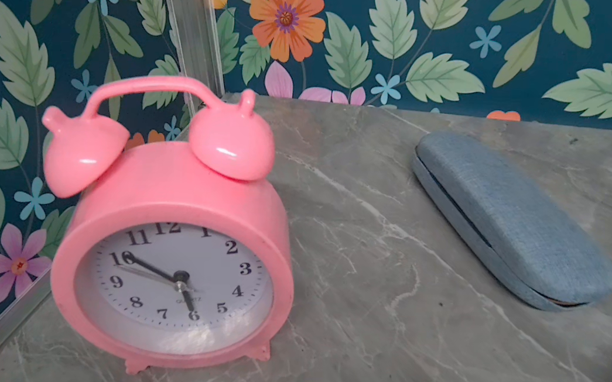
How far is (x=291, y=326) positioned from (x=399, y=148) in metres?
0.212

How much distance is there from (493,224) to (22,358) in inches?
11.43

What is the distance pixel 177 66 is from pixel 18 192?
224 mm

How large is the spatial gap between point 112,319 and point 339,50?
360 mm

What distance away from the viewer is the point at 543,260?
0.222 m

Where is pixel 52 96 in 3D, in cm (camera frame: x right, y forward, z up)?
(-20.0, 30.3, 6.9)

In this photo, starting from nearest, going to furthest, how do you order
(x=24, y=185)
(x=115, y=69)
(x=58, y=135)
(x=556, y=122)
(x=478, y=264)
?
(x=58, y=135)
(x=478, y=264)
(x=24, y=185)
(x=115, y=69)
(x=556, y=122)

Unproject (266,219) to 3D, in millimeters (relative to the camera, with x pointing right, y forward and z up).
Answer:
(-17, 162, -11)

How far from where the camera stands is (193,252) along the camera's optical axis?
17.3 centimetres

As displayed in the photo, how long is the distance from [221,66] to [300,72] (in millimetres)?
101

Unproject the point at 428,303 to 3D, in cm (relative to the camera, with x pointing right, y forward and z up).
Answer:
(7.2, 23.3, -6.3)

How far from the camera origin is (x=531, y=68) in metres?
0.408

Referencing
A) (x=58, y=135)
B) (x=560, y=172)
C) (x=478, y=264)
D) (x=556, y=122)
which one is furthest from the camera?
(x=556, y=122)

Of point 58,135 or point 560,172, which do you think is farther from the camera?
point 560,172

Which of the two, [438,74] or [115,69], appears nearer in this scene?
[115,69]

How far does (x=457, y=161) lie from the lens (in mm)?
291

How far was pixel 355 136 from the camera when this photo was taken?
0.395m

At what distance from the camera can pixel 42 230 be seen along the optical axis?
30.2 centimetres

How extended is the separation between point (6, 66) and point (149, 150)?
190 millimetres

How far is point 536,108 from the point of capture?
0.425 metres

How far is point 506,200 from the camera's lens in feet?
0.839

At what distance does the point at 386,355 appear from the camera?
0.679 ft

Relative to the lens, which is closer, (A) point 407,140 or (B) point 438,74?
(A) point 407,140
